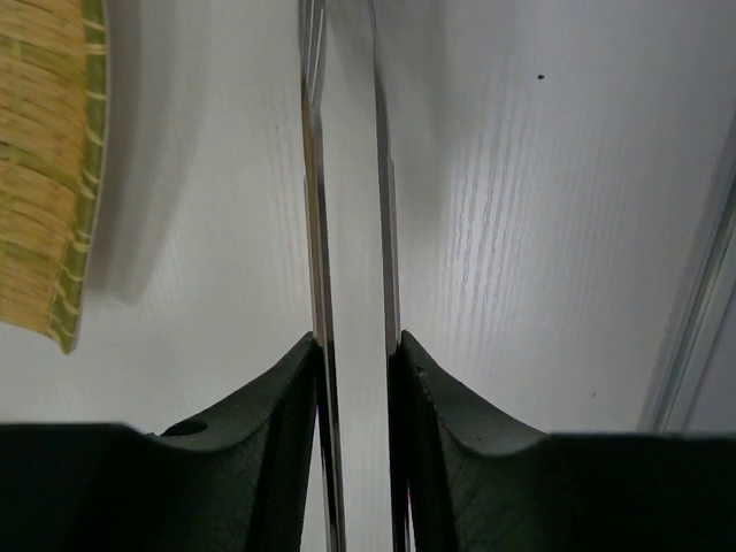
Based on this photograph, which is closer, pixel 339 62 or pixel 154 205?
pixel 339 62

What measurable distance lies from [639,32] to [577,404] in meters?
0.172

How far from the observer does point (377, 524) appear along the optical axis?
291 millimetres

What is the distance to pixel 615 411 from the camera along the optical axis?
0.233 metres

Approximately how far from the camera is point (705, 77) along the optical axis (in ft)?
0.553

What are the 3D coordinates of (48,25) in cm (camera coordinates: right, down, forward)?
(-12.6, -10.0, 17.6)

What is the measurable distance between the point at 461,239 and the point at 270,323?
0.351 ft

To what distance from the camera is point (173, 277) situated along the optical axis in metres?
0.232

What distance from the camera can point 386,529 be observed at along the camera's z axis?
11.48 inches

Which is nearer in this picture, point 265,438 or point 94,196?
point 265,438

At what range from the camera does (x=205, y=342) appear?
0.247 metres

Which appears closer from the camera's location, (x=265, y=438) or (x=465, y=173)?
(x=265, y=438)

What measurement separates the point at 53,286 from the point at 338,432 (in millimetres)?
166

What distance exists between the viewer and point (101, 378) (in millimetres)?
267

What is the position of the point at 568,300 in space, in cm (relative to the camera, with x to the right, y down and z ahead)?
(9.5, 1.0, 21.2)

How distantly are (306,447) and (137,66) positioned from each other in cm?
17.7

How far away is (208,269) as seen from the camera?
22.8 centimetres
